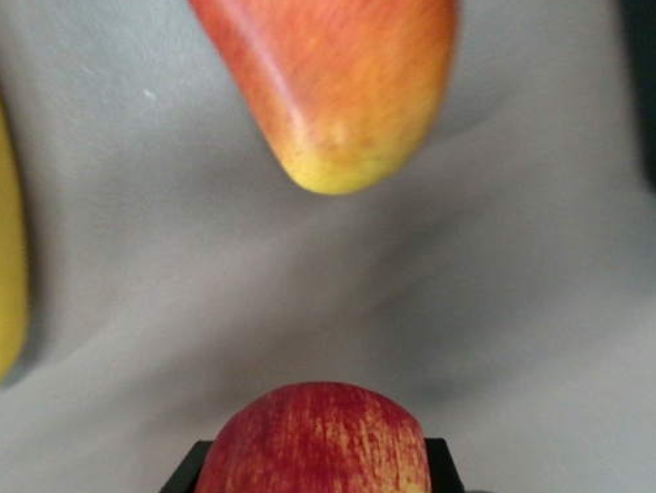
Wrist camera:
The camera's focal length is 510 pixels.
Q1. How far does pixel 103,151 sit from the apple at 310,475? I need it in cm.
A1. 11.8

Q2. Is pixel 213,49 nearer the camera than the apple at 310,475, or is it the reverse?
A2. apple at 310,475

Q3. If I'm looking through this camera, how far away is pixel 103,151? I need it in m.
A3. 0.165

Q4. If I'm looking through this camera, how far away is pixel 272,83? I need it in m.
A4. 0.116

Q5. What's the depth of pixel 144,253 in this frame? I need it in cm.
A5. 17.7

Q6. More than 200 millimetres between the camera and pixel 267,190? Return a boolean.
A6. false

